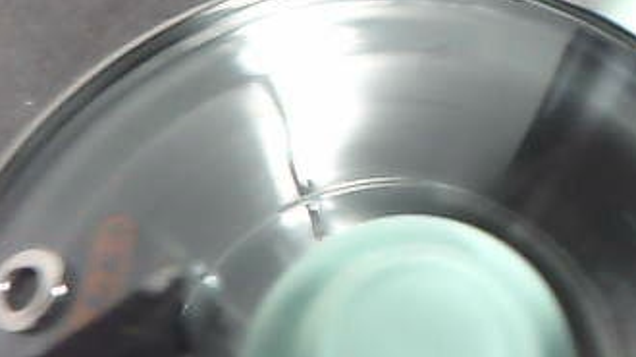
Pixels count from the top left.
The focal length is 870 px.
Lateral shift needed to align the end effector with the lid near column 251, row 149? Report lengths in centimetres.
Left by 3.4 cm.
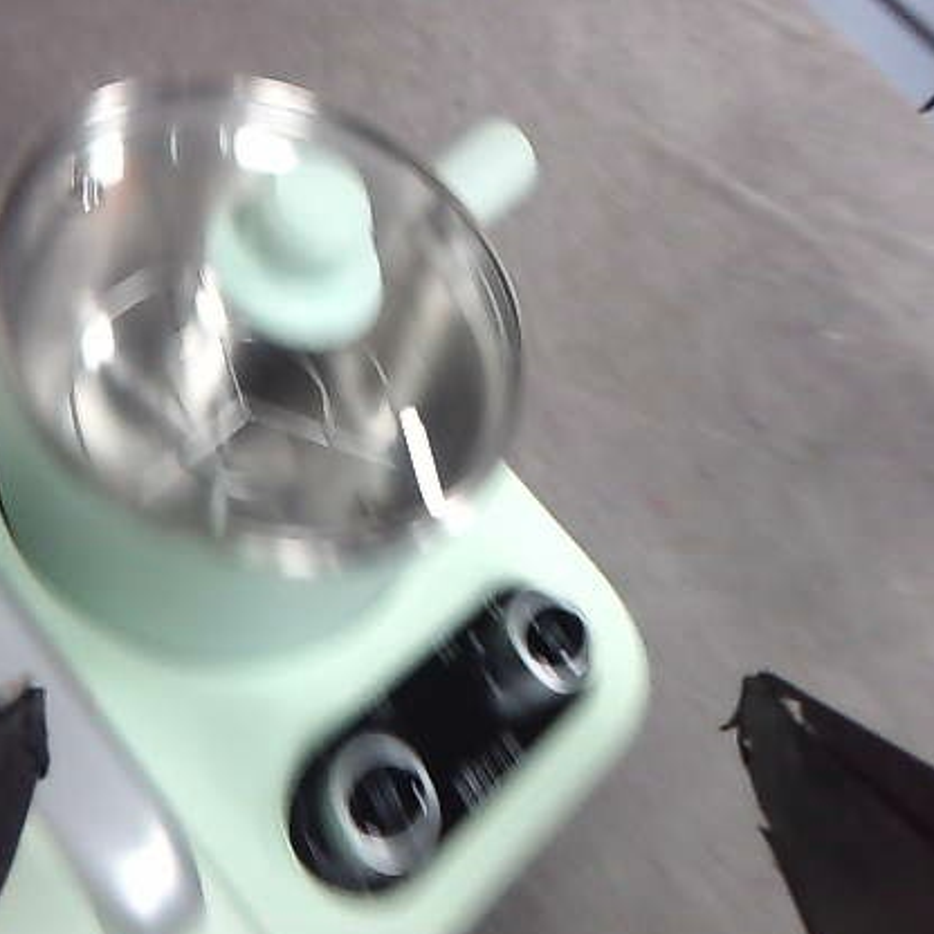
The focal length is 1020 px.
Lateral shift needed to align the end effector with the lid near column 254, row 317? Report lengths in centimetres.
Left by 3.8 cm.
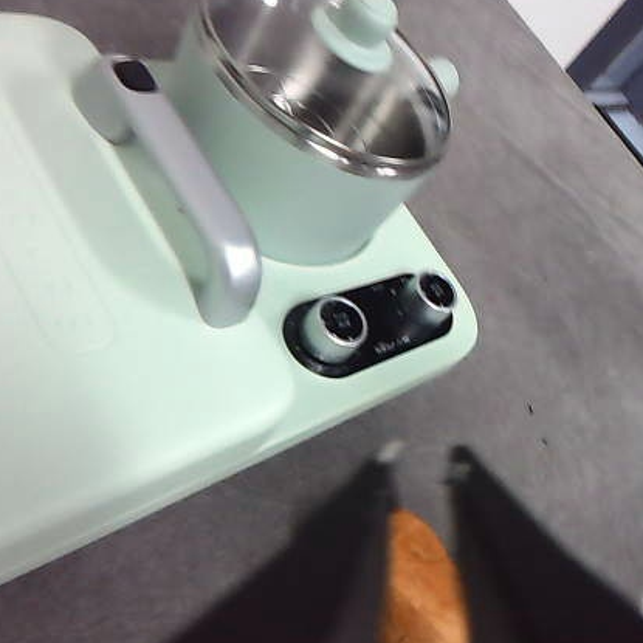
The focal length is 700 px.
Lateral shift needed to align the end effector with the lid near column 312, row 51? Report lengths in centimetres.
Left by 6.1 cm.
